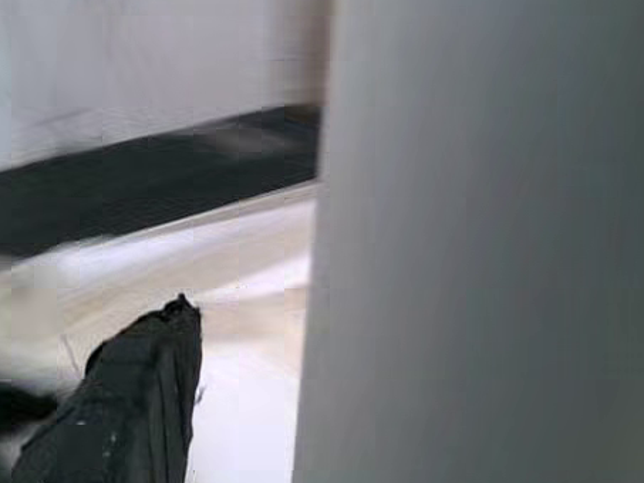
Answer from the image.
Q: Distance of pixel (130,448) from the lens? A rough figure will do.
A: around 0.07 m
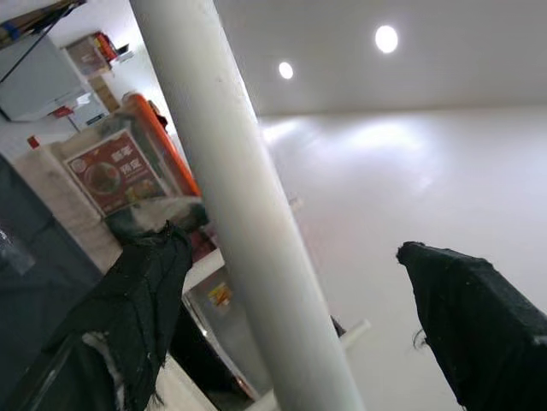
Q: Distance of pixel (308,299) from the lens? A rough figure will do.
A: around 0.09 m
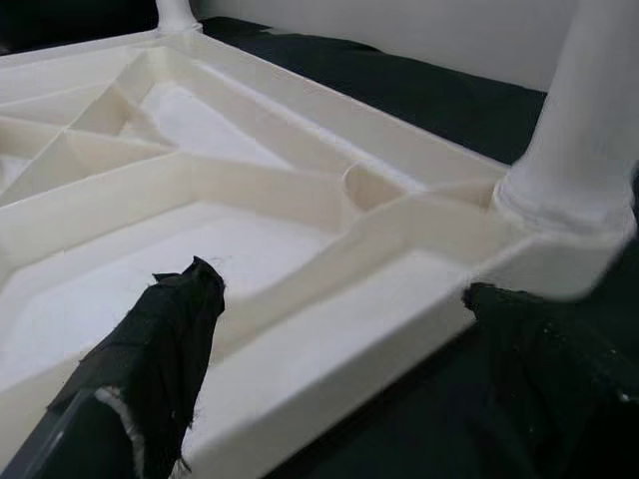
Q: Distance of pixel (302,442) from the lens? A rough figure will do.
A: around 0.13 m
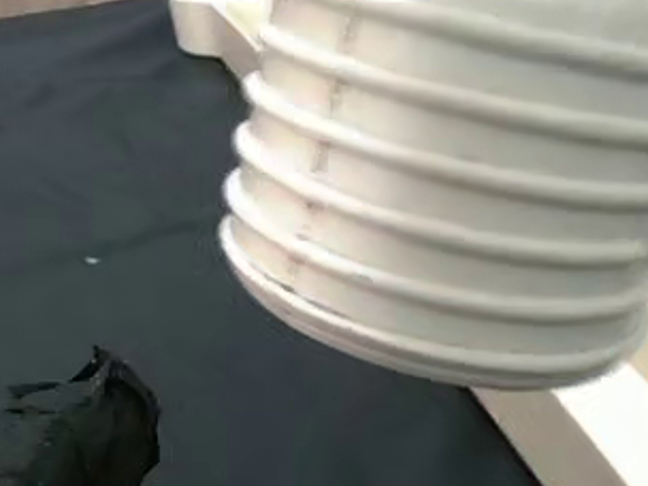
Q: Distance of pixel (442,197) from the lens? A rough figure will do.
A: around 0.09 m
